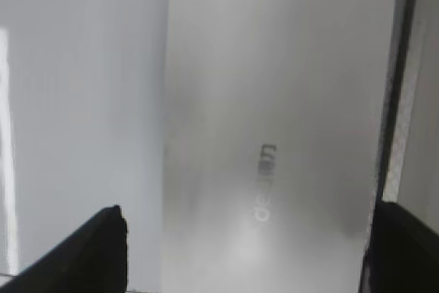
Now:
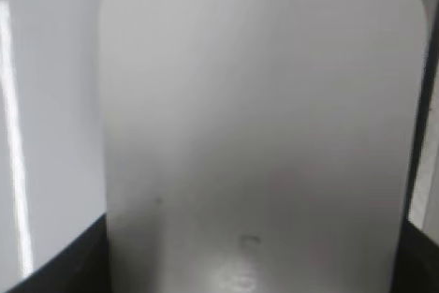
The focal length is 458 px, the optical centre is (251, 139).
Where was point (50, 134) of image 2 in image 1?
[80, 79]
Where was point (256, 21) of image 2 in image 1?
out of view
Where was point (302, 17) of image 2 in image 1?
out of view
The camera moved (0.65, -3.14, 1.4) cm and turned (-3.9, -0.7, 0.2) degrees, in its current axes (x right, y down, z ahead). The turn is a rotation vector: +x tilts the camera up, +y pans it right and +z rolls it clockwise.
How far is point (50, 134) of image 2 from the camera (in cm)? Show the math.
Match in image 1: (80, 79)
Lens distortion: small
Without the rotation = (80, 79) rotated by (3.9, 0.7, -0.2) degrees = (84, 48)
Parallax in y = 48 − 134 = -86 px
Pixels from centre = 48 − 139 = -91 px
Depth = (focal length × move down − pixels from centre × move ahead) / parallax = (458 × (-3.14) − (-91) × 1.4) / (-86) = (-1438.12 − (-127.4)) / (-86) = -1310.72 / (-86) = 15.2 cm
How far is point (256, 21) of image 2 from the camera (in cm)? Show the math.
Match in image 1: out of view, so can't triangulate
Estimated depth ≈ 8.4 cm
